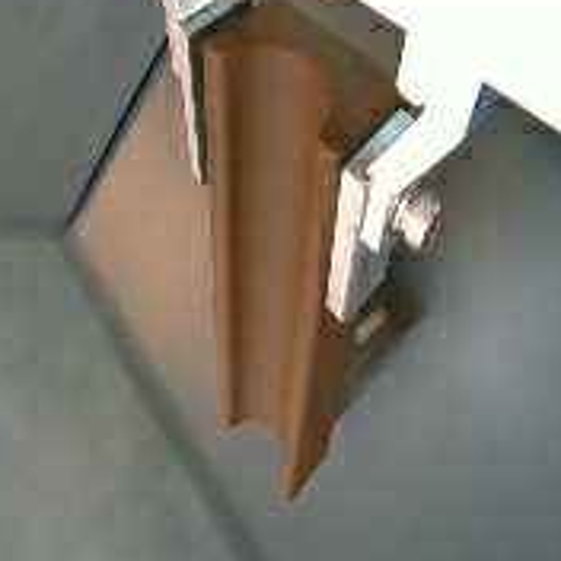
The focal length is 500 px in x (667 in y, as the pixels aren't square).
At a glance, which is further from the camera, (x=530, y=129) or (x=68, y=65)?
(x=68, y=65)

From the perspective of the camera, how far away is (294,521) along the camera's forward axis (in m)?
0.42

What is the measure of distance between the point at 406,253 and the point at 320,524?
0.18 meters

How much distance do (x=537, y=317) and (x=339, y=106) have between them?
0.28 m

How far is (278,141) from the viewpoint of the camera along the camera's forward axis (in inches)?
5.62

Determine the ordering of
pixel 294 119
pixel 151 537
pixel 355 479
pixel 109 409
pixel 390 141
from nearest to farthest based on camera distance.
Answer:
pixel 390 141 → pixel 294 119 → pixel 355 479 → pixel 151 537 → pixel 109 409

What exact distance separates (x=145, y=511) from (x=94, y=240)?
20.9 cm

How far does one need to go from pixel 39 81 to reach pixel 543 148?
412 millimetres

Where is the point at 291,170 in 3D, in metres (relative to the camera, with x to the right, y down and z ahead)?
(0.003, -0.024, 0.146)

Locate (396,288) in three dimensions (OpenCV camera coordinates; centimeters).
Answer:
(8.7, 0.5, 37.9)

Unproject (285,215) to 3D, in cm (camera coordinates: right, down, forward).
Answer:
(0.1, -1.5, 15.5)

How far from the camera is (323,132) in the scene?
0.386ft

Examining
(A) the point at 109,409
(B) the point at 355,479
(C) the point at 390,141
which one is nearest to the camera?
(C) the point at 390,141

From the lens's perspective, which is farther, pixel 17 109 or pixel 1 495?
pixel 17 109

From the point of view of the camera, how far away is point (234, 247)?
6.54 inches

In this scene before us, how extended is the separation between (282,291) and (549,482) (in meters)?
0.27

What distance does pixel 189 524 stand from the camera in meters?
0.43

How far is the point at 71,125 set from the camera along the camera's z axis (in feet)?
1.53

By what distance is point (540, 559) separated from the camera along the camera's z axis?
0.35 metres

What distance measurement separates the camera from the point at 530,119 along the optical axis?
0.34m

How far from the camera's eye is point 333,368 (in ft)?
0.59

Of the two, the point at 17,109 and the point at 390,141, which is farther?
the point at 17,109

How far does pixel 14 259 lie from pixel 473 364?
0.43m
